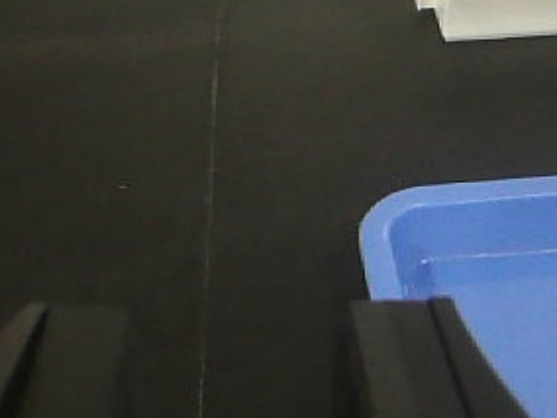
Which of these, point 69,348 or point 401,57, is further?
point 401,57

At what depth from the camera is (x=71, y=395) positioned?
3.79 inches

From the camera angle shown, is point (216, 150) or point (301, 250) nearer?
point (301, 250)

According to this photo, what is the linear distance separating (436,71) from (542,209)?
0.543 feet

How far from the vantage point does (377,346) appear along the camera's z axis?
0.342 feet

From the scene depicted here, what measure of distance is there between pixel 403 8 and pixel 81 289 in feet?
1.063

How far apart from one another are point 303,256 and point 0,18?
34.1cm

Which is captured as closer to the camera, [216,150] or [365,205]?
[365,205]

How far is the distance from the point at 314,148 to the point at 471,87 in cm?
11.2

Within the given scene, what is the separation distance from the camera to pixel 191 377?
444 mm

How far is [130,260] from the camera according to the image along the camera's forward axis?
19.80 inches

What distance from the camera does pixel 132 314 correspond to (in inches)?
18.68

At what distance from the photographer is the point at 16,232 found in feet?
1.712

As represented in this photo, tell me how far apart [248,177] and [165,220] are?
0.183ft

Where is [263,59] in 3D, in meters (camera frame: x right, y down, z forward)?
(-0.010, -0.100, 0.641)

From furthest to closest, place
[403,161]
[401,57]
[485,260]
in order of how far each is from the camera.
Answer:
[401,57], [403,161], [485,260]

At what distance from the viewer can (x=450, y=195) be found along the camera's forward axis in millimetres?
480

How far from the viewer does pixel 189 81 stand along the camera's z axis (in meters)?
0.627

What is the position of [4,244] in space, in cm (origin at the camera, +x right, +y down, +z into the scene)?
(-14.6, 1.9, 51.5)

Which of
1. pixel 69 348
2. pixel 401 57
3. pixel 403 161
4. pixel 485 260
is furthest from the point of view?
pixel 401 57

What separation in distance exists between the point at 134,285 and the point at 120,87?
0.182 meters

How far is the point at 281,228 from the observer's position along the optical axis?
0.515 m

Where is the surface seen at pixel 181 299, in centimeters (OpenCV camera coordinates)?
(-4.8, 4.4, 48.1)
